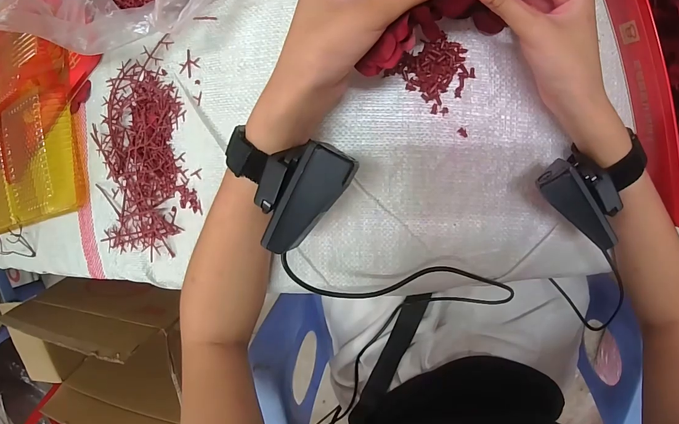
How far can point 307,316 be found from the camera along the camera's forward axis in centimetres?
51.1

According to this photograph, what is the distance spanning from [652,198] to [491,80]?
6.16 inches

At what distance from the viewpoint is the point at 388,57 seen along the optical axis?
0.217 metres

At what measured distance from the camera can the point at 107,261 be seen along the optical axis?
1.136ft

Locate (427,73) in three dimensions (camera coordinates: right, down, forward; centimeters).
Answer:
(6.4, -10.3, 26.4)

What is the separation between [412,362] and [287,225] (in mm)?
281

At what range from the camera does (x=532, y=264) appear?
0.288 meters

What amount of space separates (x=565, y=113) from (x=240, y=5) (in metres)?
0.264

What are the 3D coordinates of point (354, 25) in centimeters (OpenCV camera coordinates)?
(0.6, -10.1, 18.8)

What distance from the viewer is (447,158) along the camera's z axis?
28.4cm

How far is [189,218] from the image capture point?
1.064 feet

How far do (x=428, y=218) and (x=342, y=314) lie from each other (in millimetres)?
198

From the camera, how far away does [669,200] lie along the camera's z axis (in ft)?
0.712

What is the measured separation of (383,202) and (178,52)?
223mm

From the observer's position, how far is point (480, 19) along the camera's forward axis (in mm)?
248

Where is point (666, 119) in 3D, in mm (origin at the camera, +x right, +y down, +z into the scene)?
(240, -72, 198)

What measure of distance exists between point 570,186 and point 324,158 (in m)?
0.156

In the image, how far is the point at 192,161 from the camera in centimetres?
31.1
